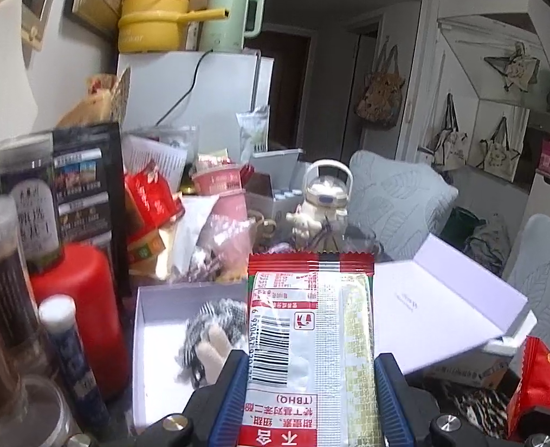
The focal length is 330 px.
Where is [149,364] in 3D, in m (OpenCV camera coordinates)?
(-0.154, 0.162, 0.351)

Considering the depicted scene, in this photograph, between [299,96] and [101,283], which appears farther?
[299,96]

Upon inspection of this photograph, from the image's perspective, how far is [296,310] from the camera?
0.128 m

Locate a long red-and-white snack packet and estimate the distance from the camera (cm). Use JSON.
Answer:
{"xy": [309, 416], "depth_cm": 9.6}

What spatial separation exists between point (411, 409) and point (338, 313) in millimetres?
54

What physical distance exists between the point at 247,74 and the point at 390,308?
2.948 ft

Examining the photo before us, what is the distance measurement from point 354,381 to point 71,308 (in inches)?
9.00

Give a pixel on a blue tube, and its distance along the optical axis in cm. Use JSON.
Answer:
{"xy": [71, 356], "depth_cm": 22.5}

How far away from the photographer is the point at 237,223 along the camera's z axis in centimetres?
52.0

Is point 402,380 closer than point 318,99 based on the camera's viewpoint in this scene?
Yes

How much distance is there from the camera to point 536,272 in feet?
1.843

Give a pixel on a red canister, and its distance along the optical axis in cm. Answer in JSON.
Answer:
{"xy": [98, 312], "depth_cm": 27.8}

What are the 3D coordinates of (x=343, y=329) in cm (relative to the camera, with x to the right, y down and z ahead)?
(2.6, 4.0, 12.1)

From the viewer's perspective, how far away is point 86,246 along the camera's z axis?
0.310 meters

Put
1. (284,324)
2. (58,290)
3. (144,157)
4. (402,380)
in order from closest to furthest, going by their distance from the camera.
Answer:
(402,380)
(284,324)
(58,290)
(144,157)

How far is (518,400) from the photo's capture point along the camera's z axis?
0.335 ft

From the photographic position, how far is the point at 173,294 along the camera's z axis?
0.429m

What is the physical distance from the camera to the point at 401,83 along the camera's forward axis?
2.053 m

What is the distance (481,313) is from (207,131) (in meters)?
0.936

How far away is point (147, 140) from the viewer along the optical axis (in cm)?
57.7
